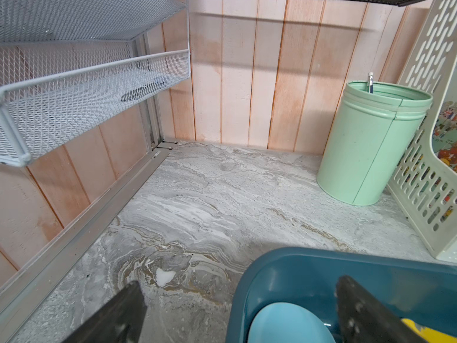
(1) For pointing straight at the blue blade located at (287, 326), is the needed shift up or down in the camera frame?
Solution: Down.
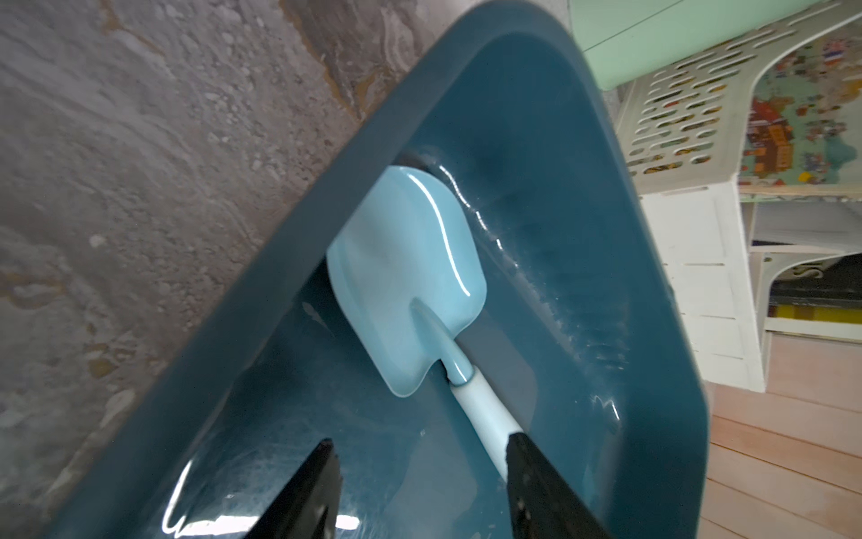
(2) For pointing straight at the storage box located at (582, 210), is the needed shift up or down in the camera frame?
Solution: Up.
